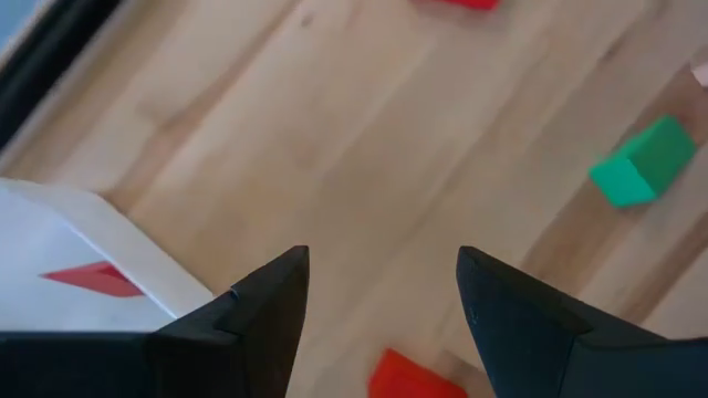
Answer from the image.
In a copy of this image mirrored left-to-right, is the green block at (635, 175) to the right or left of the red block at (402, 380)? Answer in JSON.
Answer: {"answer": "left"}
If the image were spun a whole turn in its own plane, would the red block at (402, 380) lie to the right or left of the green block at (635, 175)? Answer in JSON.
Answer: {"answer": "left"}
